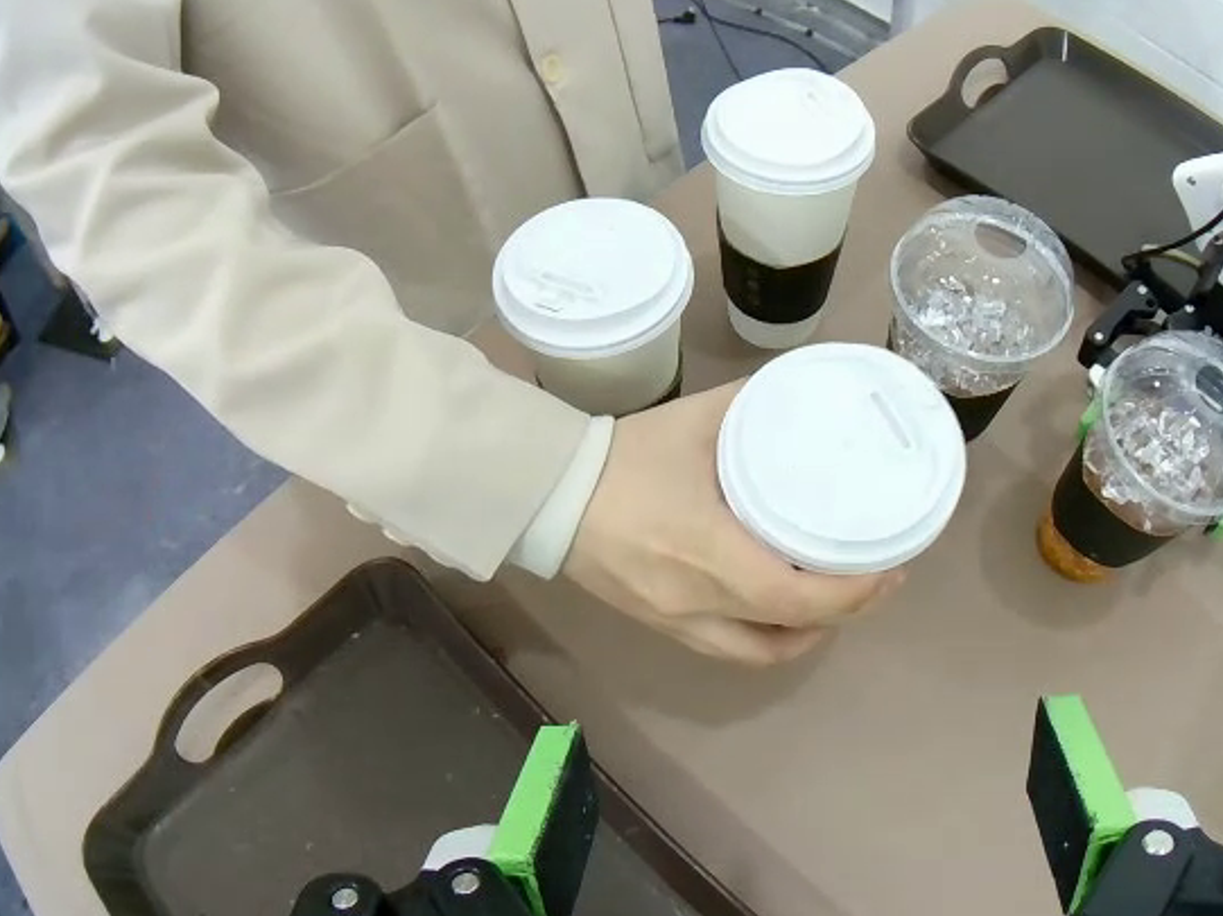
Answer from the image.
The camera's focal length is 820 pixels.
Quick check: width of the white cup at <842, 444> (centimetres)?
Around 9.6 cm across.
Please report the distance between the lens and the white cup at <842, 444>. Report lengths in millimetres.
I'd say 303 mm.
